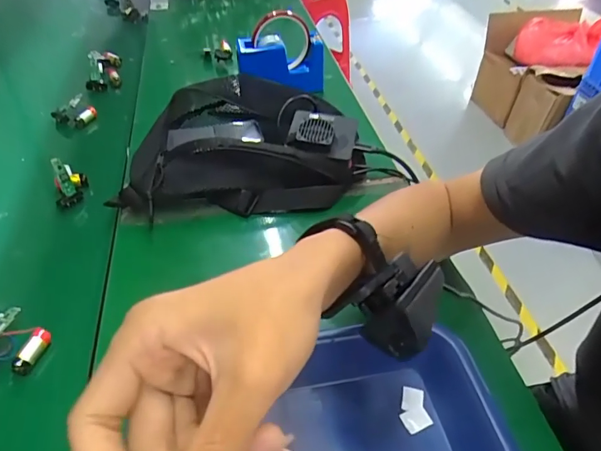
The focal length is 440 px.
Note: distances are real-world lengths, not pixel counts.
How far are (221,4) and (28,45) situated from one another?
1.517 ft

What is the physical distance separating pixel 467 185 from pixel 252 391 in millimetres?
276

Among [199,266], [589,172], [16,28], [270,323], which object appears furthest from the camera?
[16,28]

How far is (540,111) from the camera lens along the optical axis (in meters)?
1.836

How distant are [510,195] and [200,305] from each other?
0.781 ft

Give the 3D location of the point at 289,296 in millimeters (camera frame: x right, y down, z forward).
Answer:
(-5, 31, 191)

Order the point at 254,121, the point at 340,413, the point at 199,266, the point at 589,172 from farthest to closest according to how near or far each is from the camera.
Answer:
the point at 254,121
the point at 199,266
the point at 340,413
the point at 589,172

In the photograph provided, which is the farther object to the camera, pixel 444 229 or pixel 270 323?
pixel 444 229

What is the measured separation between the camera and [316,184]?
0.499 m

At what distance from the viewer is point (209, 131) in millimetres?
546

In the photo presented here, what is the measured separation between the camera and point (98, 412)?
16.0cm

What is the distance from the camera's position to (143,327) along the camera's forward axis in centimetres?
16.8

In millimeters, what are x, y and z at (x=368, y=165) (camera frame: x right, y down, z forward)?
(81, -72, 538)

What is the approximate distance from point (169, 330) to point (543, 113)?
2.017 metres

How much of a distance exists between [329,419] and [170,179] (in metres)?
0.301

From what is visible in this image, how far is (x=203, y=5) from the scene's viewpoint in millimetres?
1074

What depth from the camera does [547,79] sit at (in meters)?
1.777

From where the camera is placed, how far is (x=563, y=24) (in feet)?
6.482

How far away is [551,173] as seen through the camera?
0.295 metres

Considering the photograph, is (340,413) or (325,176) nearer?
(340,413)

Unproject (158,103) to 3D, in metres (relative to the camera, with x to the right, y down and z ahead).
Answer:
(-0.297, -0.254, 0.904)

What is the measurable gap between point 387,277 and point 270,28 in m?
0.504
